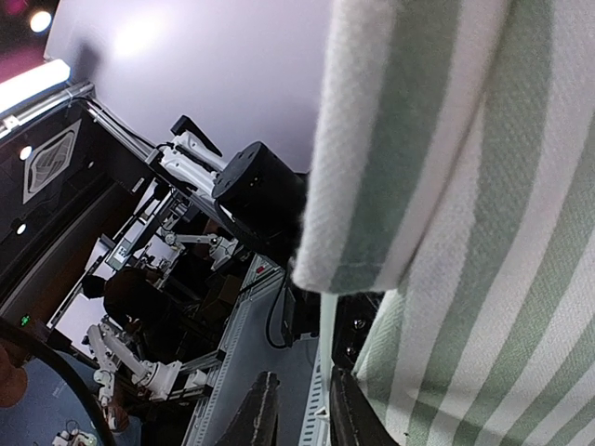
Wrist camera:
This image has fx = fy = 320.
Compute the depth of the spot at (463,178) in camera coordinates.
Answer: 7.1 centimeters
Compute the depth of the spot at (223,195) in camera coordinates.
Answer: 22.2 centimeters
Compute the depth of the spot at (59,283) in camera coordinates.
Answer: 297.7 centimeters
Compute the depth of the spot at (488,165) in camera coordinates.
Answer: 6.7 centimeters
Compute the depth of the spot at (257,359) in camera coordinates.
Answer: 66.9 centimeters
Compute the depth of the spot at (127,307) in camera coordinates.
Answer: 236.2 centimeters
